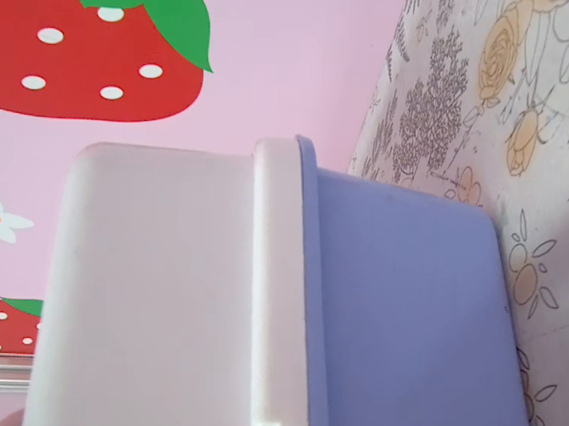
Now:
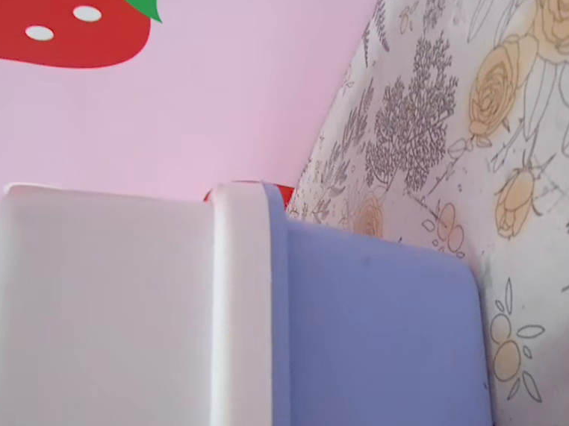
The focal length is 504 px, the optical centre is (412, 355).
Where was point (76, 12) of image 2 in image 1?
[141, 71]
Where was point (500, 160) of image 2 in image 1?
[508, 111]
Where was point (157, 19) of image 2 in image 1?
[208, 69]
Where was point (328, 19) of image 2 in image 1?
[355, 53]
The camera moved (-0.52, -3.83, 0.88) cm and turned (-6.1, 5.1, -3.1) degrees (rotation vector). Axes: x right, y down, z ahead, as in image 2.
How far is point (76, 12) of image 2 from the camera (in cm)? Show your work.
Match in image 1: (141, 71)
Lens distortion: small, but non-square pixels can throw off triangulation
Estimated depth ≈ 29.6 cm
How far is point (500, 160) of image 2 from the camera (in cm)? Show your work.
Match in image 1: (508, 111)
Lens distortion: small, but non-square pixels can throw off triangulation
Estimated depth ≈ 15.8 cm
